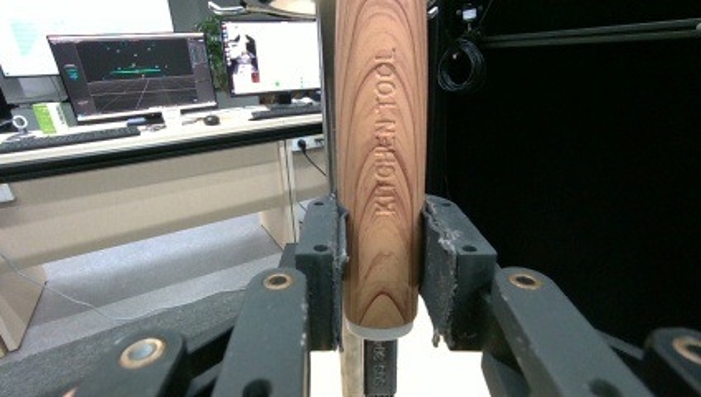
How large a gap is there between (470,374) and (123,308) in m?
1.683

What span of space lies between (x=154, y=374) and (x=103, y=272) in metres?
2.265

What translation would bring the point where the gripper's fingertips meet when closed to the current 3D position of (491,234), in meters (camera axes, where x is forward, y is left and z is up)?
(1.254, -0.529, -0.127)

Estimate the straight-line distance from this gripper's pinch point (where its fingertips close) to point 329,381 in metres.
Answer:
0.392

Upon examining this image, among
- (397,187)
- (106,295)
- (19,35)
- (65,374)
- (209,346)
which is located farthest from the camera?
(19,35)

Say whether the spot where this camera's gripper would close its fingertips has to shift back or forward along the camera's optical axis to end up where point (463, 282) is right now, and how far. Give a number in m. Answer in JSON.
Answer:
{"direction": "back", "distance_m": 0.032}

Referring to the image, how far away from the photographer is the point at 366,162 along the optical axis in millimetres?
97

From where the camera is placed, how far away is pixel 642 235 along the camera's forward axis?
94.8cm

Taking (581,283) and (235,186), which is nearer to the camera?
(581,283)

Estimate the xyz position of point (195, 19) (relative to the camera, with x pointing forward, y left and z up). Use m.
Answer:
(4.006, 1.741, 2.022)

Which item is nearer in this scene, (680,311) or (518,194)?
(680,311)

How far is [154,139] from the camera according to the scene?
43.66 inches

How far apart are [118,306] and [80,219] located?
18.89 inches

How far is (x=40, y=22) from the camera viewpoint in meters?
3.321

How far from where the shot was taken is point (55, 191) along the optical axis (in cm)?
130.8

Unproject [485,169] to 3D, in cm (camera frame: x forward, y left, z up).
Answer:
(131.8, -49.4, 10.8)

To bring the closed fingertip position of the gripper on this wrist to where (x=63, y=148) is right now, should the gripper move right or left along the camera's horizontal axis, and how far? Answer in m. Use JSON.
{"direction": "left", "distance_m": 0.874}

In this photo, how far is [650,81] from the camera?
0.858 metres

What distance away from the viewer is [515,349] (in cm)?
6.4

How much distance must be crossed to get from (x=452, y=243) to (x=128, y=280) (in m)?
2.116

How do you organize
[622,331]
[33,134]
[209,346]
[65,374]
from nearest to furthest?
[209,346] < [622,331] < [65,374] < [33,134]

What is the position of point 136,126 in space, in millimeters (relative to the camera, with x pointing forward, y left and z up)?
(1578, 949, 320)

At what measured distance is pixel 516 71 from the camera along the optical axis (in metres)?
1.133

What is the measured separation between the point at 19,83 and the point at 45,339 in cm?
320.2

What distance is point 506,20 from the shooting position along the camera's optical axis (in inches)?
44.27

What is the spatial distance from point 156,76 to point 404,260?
191.7 cm
